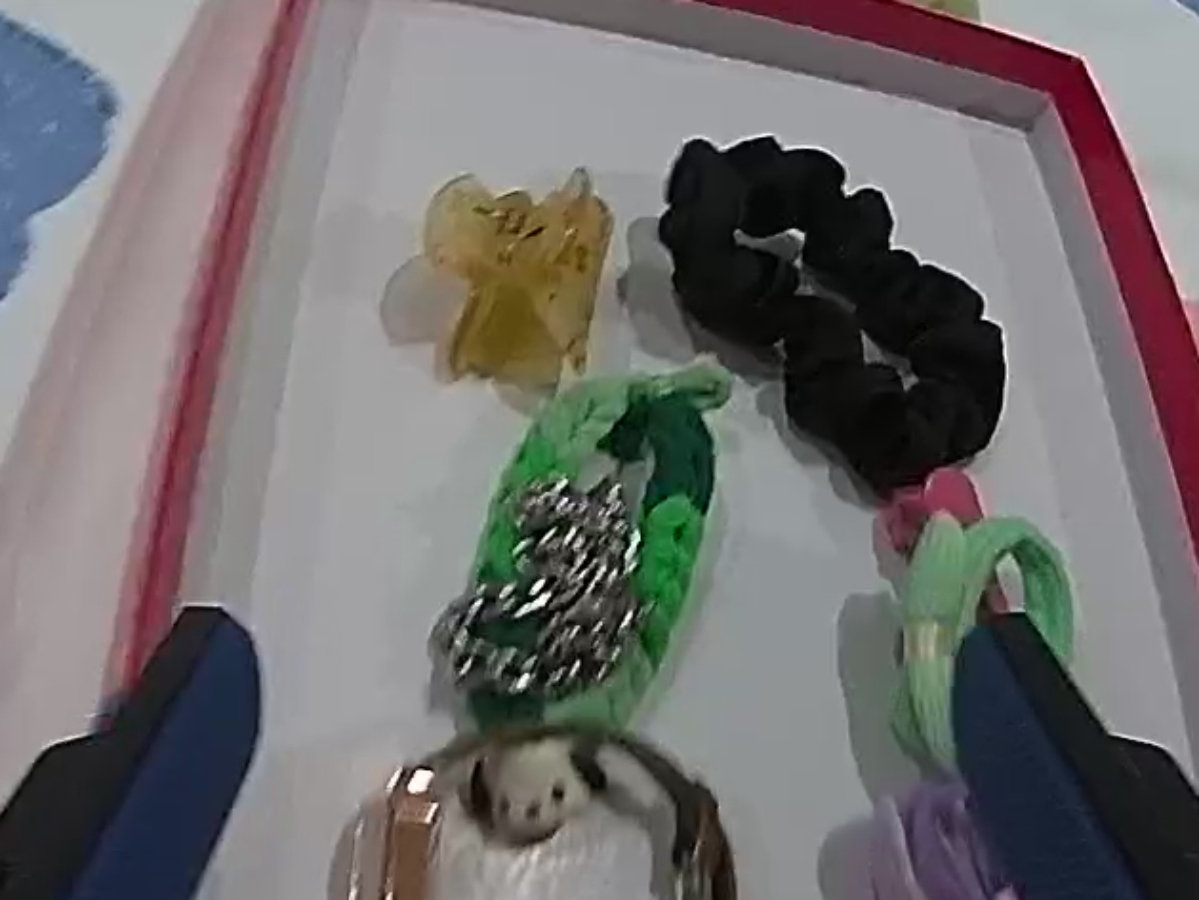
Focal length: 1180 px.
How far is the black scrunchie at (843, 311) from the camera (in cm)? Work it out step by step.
Actual size ≈ 9.2 cm
Opposite edges: (676, 152), (978, 454)
Apparent size = √((978 − 676)² + (454 − 152)²) = 427 px
Depth = focal length × actual size ÷ apparent size = 1180 × 9.2 ÷ 427 = 25.4 cm
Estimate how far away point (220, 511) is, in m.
0.194
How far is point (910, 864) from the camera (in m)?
0.179
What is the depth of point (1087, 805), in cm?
8.3
